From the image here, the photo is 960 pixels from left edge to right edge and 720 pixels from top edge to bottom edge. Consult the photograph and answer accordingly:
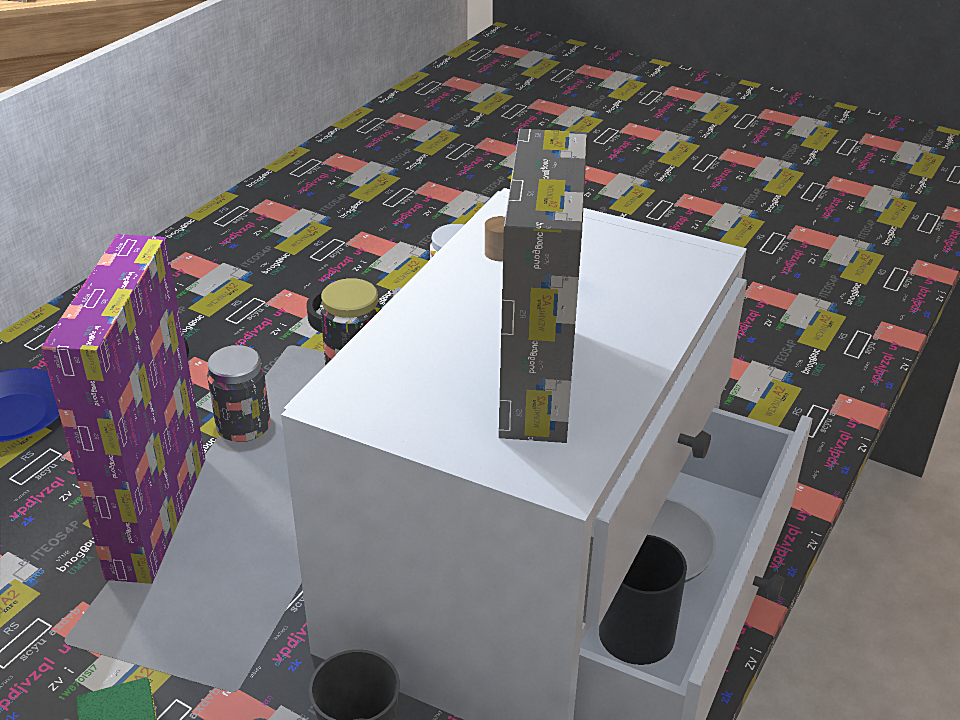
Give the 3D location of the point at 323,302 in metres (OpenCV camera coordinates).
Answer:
(-0.203, -0.074, 1.507)

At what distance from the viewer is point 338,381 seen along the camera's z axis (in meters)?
1.058

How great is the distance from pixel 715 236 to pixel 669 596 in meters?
0.897

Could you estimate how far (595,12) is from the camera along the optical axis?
2476mm

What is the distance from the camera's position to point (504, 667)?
1076mm

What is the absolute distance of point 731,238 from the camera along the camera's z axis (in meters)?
1.886

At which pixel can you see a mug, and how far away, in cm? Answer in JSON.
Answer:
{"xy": [644, 614], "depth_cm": 113.8}

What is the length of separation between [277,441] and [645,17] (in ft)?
4.538

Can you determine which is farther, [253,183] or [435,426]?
[253,183]

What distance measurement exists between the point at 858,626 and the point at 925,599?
171 millimetres

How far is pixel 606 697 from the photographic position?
1.080 m

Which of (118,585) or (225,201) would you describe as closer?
(118,585)

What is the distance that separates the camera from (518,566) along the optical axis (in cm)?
98.8

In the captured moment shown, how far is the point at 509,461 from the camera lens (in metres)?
0.975

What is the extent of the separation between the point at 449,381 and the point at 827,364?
0.761 metres

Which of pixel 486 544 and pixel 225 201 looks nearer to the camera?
pixel 486 544

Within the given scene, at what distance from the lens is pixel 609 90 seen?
2.333 meters

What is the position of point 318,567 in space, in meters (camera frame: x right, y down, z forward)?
(-0.156, 0.200, 1.124)
